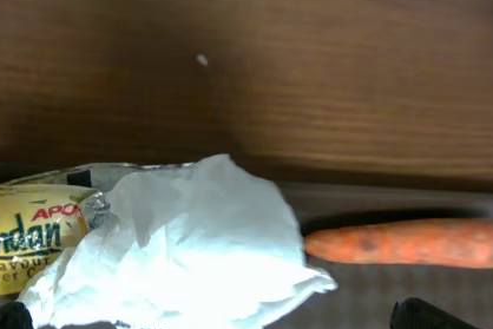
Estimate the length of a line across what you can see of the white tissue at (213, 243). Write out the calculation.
Real size ≈ 9.1 cm
Opposite edges: (91, 323), (282, 198)
Apparent size = √((282 - 91)² + (323 - 198)²) = 228 px
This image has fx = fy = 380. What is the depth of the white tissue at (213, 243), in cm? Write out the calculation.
Depth = focal length × real size / apparent size = 380 × 9.1 / 228 = 15.2 cm
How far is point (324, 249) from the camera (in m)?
0.198
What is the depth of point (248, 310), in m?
0.166
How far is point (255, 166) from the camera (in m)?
0.208
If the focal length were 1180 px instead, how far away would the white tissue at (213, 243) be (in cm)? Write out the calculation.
Depth = focal length × real size / apparent size = 1180 × 9.1 / 228 = 47.1 cm
